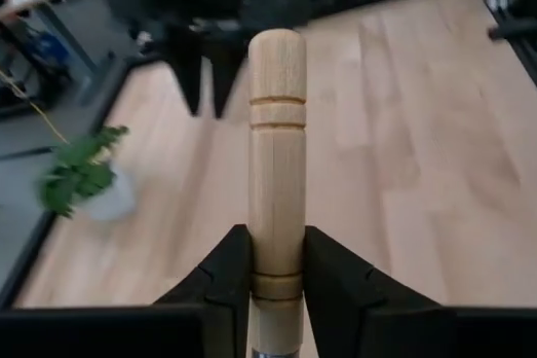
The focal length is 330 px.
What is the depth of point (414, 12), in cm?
60.3
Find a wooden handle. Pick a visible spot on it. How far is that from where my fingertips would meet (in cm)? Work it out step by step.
Where the fingertips would meet: at (276, 244), depth ≈ 11.0 cm
Wooden handle: at (276, 55), depth ≈ 9.4 cm
Ahead = object depth - fingertip depth = 9.4 - 11.0 = -1.6 cm
Right of the fingertips ≈ -0.1 cm
Down from the fingertips ≈ -5.6 cm
Distance = √(ahead² + right² + down²) = √((-1.6)² + (-0.1)² + (-5.6)²) = 5.8 cm
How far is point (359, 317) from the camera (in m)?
0.059
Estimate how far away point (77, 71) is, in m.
3.238
